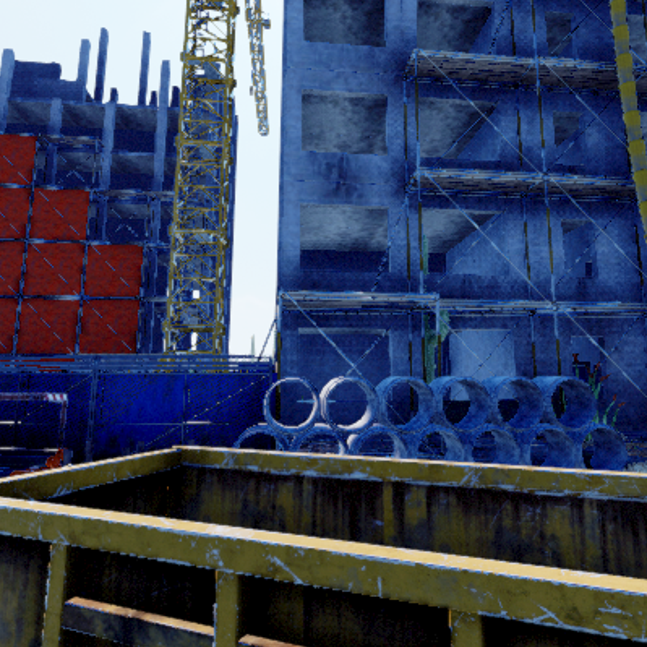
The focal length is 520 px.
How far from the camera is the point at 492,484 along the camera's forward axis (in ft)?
10.3

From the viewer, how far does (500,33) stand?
1763cm

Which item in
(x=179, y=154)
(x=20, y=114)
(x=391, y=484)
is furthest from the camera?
(x=20, y=114)

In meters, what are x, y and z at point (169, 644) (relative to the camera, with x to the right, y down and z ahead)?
(-0.52, 1.09, 1.92)

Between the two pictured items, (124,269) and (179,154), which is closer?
(179,154)

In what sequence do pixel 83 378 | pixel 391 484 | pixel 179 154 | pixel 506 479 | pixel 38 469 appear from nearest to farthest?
pixel 506 479 < pixel 391 484 < pixel 38 469 < pixel 83 378 < pixel 179 154

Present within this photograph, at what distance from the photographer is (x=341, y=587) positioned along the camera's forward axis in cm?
164

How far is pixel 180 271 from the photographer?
2862 cm

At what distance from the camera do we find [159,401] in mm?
12381

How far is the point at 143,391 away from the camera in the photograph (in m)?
12.4

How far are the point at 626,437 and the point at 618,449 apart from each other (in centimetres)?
536

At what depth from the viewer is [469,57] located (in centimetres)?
1554

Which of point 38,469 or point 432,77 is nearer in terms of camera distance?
point 38,469

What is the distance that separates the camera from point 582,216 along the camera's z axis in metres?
17.1

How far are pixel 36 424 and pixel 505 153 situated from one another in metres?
15.9

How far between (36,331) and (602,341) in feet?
115

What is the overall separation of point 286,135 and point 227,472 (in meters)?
14.7

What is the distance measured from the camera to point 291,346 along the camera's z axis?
15992 mm

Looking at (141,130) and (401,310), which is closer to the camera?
(401,310)

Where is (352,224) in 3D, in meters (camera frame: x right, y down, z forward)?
(1.20, -3.99, 20.31)

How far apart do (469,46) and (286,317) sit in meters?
14.7

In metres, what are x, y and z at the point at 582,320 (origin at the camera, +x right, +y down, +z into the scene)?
(8.62, -0.15, 16.75)

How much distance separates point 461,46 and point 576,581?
24.0 meters
